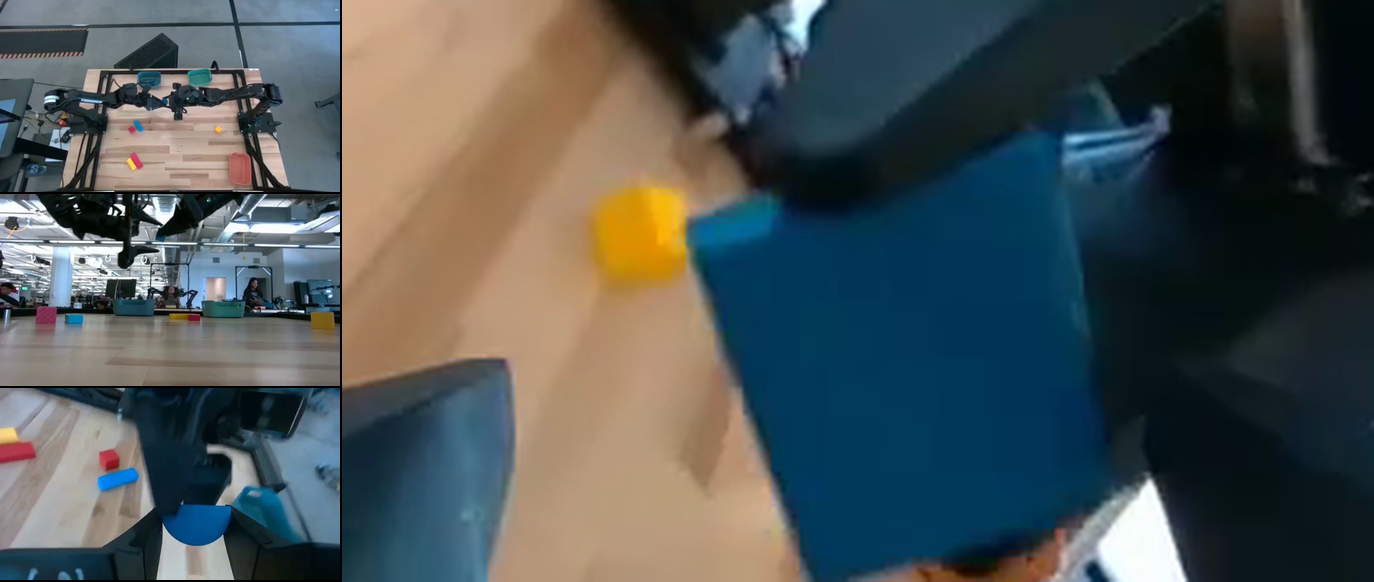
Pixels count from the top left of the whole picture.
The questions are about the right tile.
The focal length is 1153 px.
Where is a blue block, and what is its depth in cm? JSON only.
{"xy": [910, 353], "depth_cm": 10.1}
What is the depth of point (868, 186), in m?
0.09
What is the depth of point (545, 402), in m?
0.40
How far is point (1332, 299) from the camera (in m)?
0.13
